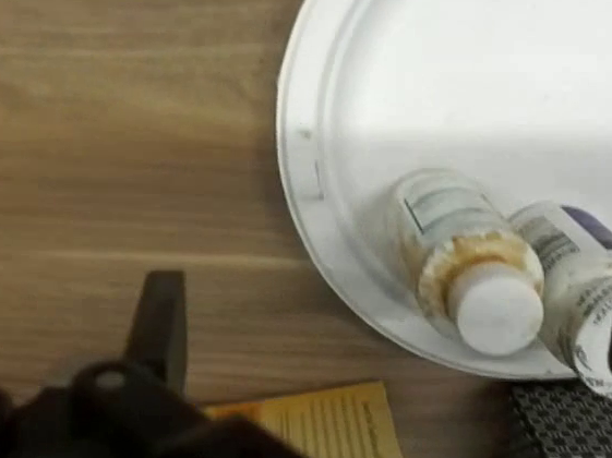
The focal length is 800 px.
Horizontally, relative to the plate at (584, 28), is the white cap at (492, 298) left or right in the picture? Answer: left
To get the plate at (584, 28) onto the white cap at (492, 298), is the required image direction down or up? Answer: down
